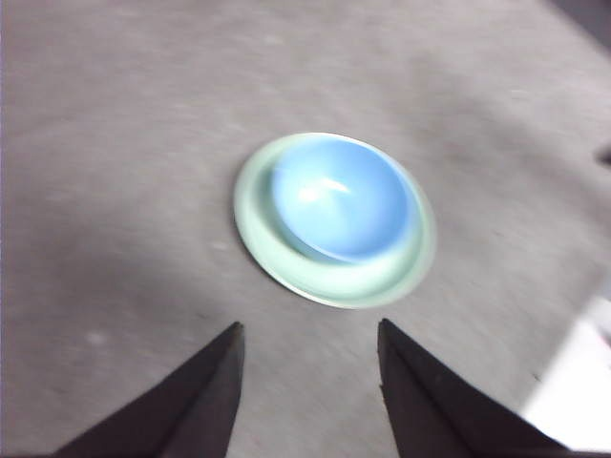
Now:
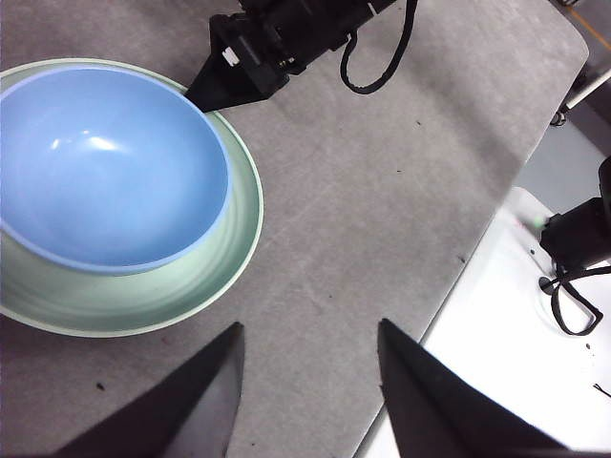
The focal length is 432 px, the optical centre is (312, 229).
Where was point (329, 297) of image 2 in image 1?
hidden
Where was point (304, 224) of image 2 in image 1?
hidden
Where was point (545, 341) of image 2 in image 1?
out of view
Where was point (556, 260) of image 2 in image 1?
out of view
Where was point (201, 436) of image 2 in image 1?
on the gripper
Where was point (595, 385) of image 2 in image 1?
out of view
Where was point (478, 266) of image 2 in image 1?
[556, 386]
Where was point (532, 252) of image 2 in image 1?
out of view
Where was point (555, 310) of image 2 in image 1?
out of view
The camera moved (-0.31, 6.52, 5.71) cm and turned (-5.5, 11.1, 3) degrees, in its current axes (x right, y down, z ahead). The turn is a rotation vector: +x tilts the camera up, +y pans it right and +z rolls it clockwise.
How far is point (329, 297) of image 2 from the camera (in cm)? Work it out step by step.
Match in image 1: hidden, so can't triangulate
Depth ≈ 34.4 cm
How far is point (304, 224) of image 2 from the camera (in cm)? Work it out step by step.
Match in image 1: hidden, so can't triangulate
Depth ≈ 36.3 cm
